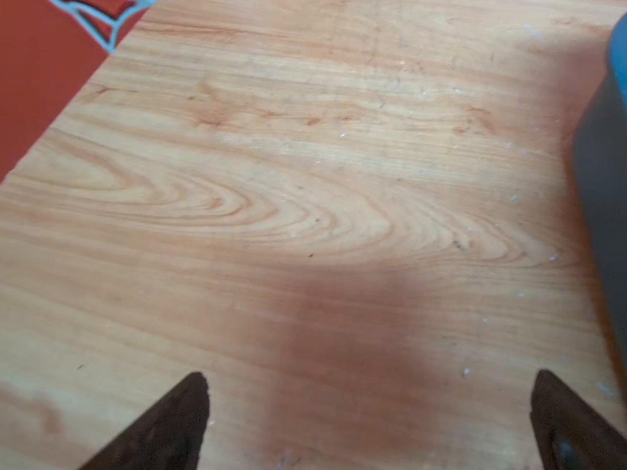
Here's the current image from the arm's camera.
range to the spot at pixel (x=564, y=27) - 0.211 m
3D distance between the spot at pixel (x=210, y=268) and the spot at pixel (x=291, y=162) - 0.074 m
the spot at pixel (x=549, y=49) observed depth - 0.205 m
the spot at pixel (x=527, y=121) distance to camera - 0.185 m
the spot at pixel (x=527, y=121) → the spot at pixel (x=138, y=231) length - 0.246 m
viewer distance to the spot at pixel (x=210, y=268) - 0.188 m
